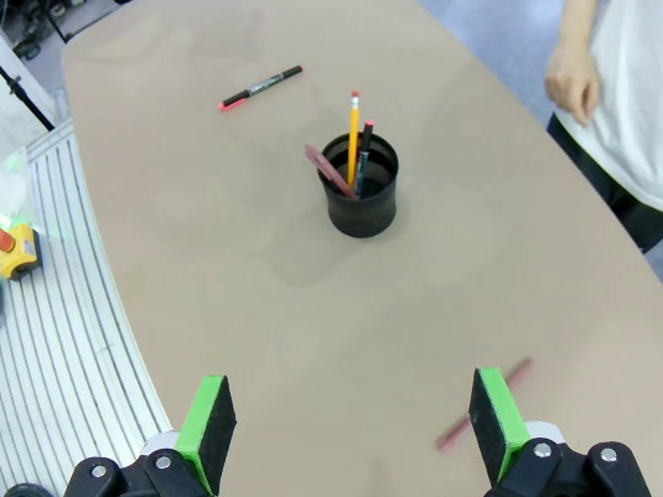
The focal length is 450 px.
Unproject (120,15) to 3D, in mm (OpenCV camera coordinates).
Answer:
(-426, -468, 755)

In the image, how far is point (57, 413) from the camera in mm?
619

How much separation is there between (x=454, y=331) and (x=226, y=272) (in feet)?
0.90

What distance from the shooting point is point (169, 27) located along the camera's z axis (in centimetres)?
71.5

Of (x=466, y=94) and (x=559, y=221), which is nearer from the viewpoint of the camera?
(x=559, y=221)

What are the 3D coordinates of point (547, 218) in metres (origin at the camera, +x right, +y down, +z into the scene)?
(0.265, -0.037, 0.512)

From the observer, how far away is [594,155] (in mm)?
673

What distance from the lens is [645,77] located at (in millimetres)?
499

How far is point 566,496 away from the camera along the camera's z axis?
0.270 ft

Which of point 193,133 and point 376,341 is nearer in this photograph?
point 376,341

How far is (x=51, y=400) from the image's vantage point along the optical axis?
0.63 m

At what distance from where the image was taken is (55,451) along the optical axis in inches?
23.41

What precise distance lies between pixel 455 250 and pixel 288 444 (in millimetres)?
288

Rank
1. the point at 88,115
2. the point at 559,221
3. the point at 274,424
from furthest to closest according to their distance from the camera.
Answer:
the point at 88,115
the point at 559,221
the point at 274,424

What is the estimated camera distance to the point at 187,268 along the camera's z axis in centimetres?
53.9

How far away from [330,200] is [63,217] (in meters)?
0.57

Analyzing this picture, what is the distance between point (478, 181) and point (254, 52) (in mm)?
400

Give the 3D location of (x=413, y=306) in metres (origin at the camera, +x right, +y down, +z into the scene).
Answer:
(0.091, 0.065, 0.493)

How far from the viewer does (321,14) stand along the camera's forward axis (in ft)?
2.24

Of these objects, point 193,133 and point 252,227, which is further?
point 193,133

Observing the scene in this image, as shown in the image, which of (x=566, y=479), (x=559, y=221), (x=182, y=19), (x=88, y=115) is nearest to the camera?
(x=566, y=479)

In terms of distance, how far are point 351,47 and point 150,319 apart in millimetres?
483

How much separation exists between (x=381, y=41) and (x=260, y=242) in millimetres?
365
